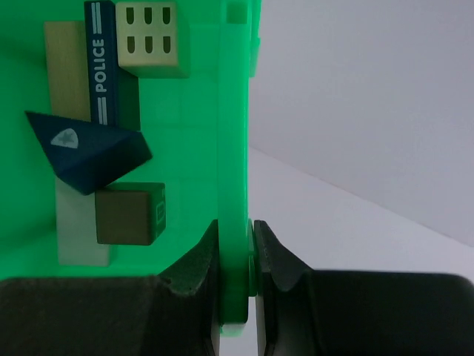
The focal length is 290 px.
If the items were numbered upward starting from the bottom of the picture, which of the tan block seen at <67, 62> or the brown cube seen at <127, 215> gets the smaller number? The brown cube
Where would you grab the dark blue wedge, its right or left side, to pull it out toward the nearest side edge of the image? Left
If a scanner read this picture from top to bottom, which of the dark blue wedge or the blue POLICE bar would get scanned last? The dark blue wedge
